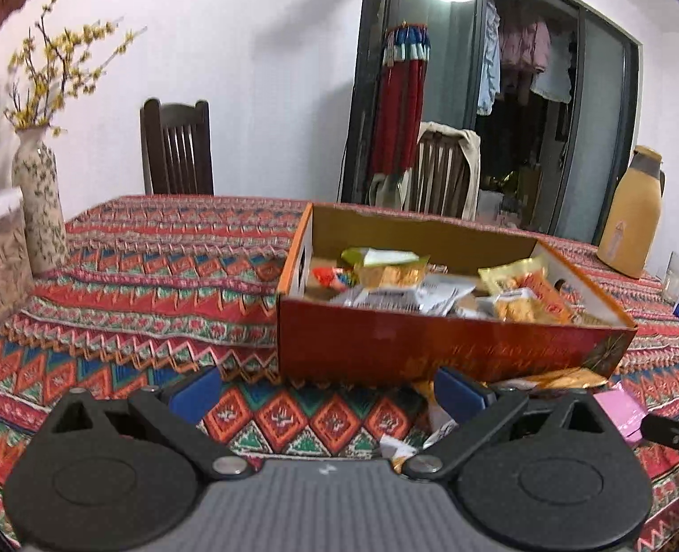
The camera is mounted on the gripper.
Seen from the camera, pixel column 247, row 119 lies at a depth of 1656 mm.
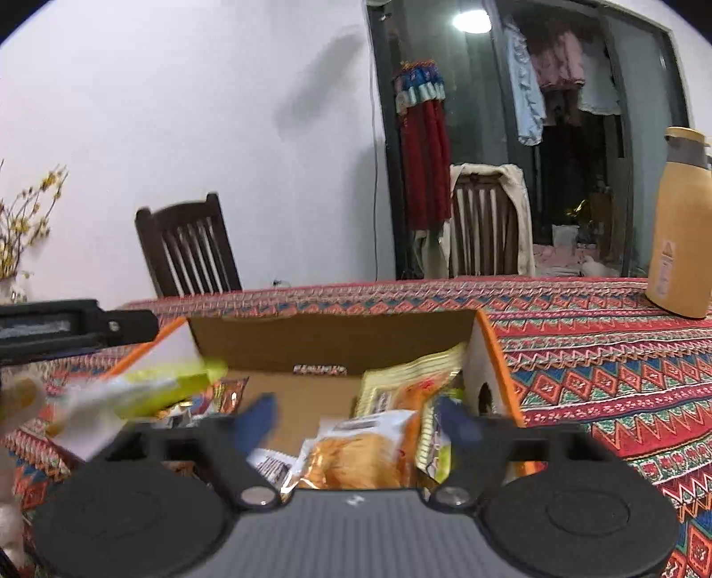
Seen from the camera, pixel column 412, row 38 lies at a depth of 1395 mm.
